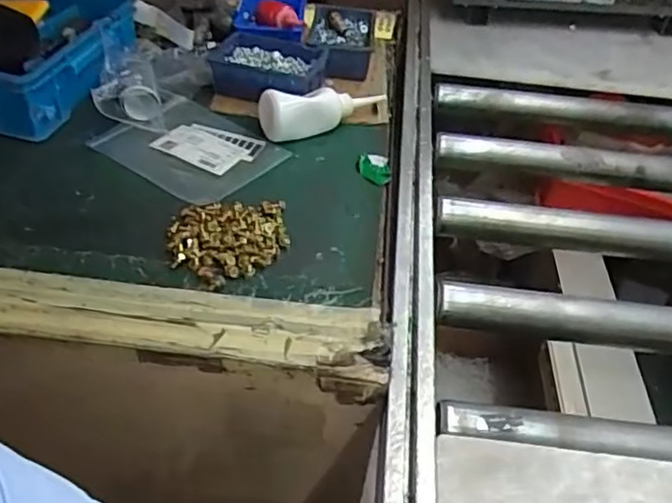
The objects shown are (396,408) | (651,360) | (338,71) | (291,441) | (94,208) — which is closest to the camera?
(396,408)

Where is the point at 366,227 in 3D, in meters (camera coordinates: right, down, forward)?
(0.034, -0.026, 0.682)

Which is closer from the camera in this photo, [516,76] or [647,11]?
[516,76]

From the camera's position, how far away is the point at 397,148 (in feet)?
2.741

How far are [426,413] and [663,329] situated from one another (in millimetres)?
291

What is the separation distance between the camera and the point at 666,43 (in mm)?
1183

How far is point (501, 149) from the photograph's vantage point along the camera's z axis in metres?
0.874

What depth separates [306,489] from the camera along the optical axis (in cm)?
64.9

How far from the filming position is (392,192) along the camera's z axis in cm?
72.6

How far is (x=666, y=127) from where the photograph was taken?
3.298ft

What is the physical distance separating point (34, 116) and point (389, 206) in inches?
17.10

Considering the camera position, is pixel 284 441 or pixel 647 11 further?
pixel 647 11

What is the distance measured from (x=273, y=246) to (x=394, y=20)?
0.669m

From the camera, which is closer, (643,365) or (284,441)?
(284,441)

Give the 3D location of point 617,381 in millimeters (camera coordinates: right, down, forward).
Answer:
(367, 169, 813)

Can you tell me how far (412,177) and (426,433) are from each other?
0.374 metres

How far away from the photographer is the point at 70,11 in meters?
0.931

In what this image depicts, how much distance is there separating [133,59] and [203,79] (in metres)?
0.096

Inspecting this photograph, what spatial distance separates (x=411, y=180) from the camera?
30.84 inches

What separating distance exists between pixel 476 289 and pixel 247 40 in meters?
0.506

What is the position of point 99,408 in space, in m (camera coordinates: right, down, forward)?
(-0.228, 0.151, 0.601)

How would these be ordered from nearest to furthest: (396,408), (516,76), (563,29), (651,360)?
(396,408)
(651,360)
(516,76)
(563,29)

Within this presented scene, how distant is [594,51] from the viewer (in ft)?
3.598
